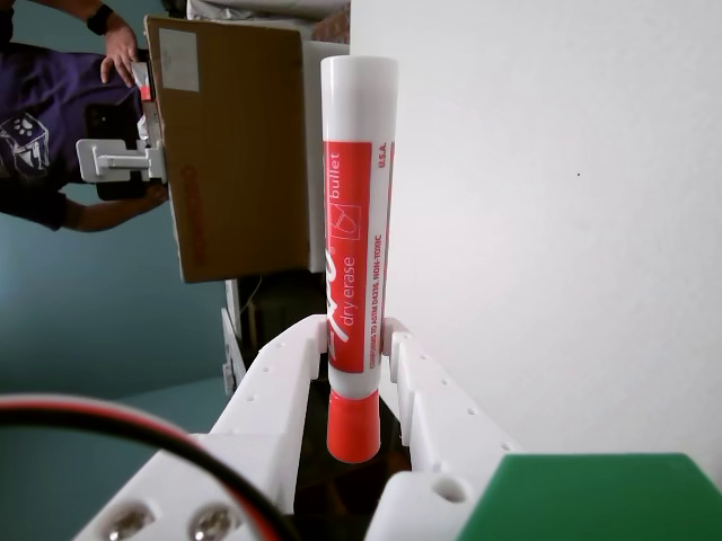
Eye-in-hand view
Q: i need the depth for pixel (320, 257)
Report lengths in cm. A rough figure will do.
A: Roughly 87 cm.
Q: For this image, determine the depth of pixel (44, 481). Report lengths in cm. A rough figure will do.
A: Its depth is about 266 cm.
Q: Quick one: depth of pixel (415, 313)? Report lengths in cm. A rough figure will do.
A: Around 39 cm.
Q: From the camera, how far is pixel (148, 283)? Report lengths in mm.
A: It's roughly 2850 mm from the lens.
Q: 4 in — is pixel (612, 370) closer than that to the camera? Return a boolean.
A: false
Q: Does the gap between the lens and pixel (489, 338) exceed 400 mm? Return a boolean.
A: false
